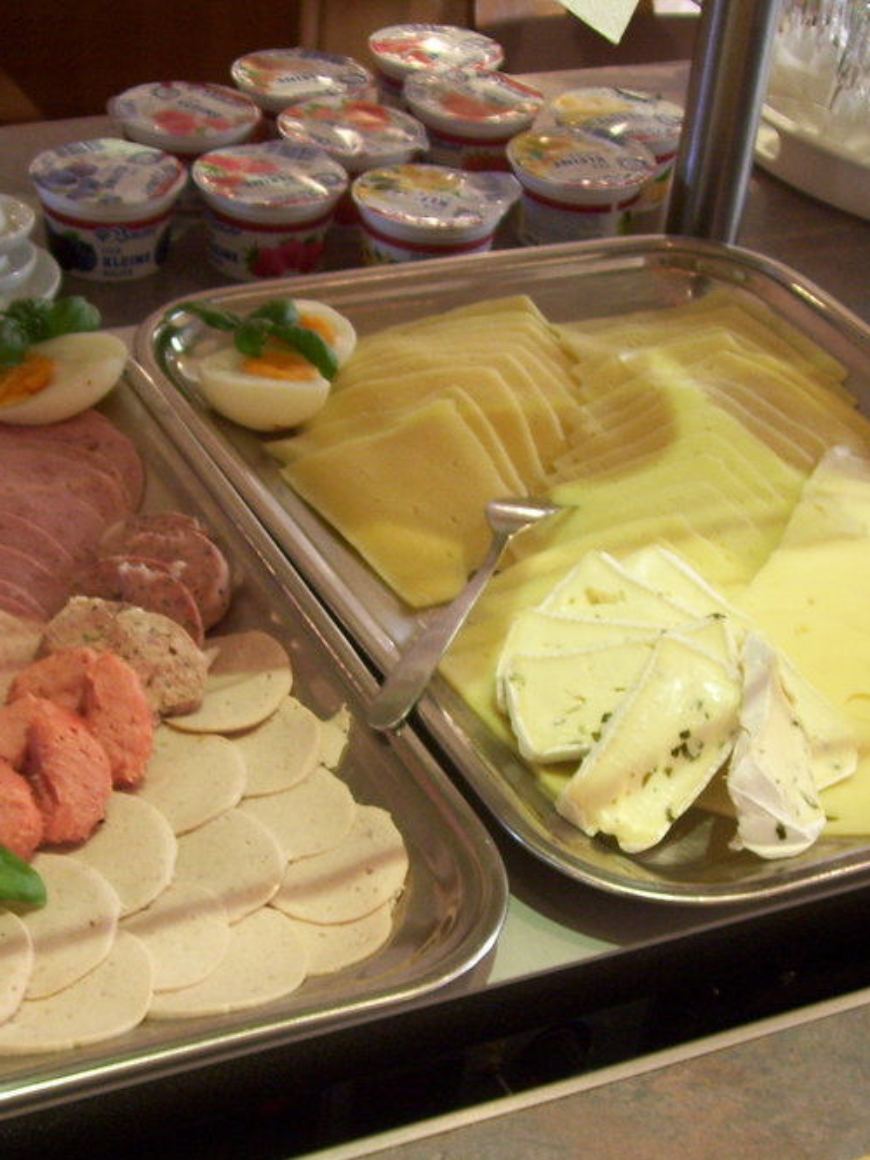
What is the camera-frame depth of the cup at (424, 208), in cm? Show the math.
Edge pixels: (355, 214), (519, 195)
Physical span across the line of sight ~ 7.7 cm
Span in pixels = sqrt((519 - 355)**2 + (214 - 195)**2) = 165 px
Focal length ~ 2170 px
Distance from the camera = focal length * physical span / span in pixels = 2170 * 7.7 / 165 = 101.3 cm
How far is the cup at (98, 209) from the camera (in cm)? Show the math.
Edge pixels: (28, 178), (187, 178)
Physical span across the line of sight ~ 7.4 cm
Span in pixels = 187 - 28 = 159 px
Distance from the camera = focal length * physical span / span in pixels = 2170 * 7.4 / 159 = 101.0 cm
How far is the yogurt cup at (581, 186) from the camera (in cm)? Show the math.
Edge pixels: (509, 167), (657, 167)
Physical span across the line of sight ~ 7.2 cm
Span in pixels = 657 - 509 = 148 px
Distance from the camera = focal length * physical span / span in pixels = 2170 * 7.2 / 148 = 105.6 cm
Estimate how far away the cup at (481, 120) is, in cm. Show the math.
Edge pixels: (402, 100), (544, 100)
Physical span across the line of sight ~ 7.3 cm
Span in pixels = 544 - 402 = 142 px
Distance from the camera = focal length * physical span / span in pixels = 2170 * 7.3 / 142 = 111.6 cm
